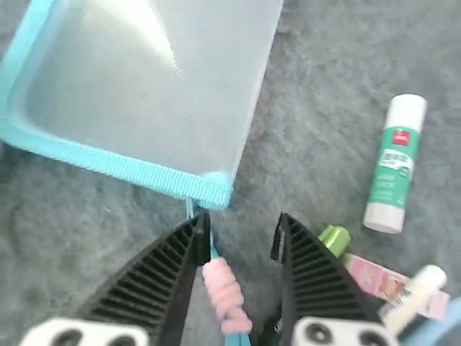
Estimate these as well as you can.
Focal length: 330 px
Operator: Whats the length of the glue stick at (392, 164)
Report lengths in centimeters. Leave out the unit.
Robot: 8.3
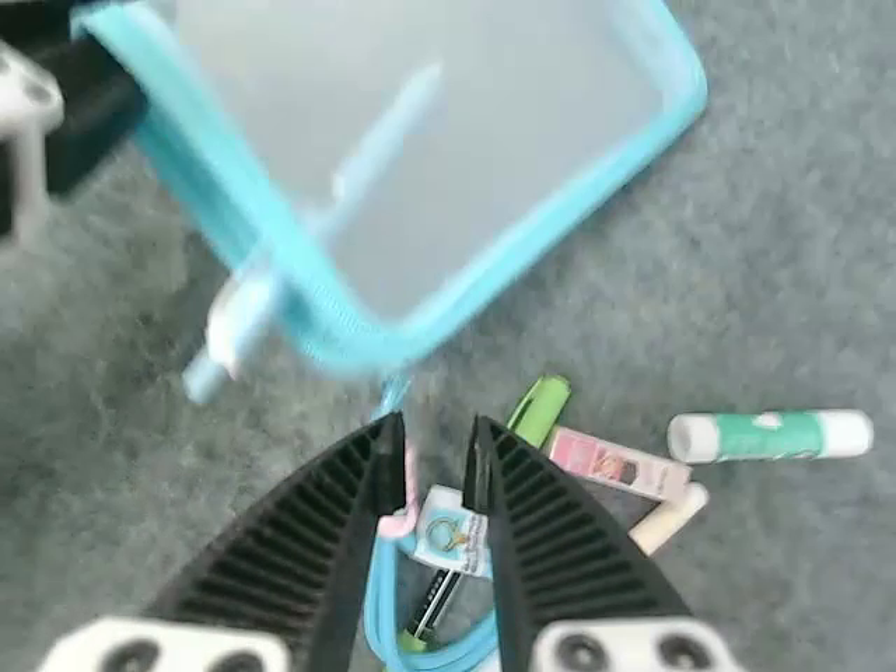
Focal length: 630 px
Operator: Whats the length of the green-and-white stick at (769, 436)
Report lengths in centimeters. Leave out the unit.
Robot: 8.5
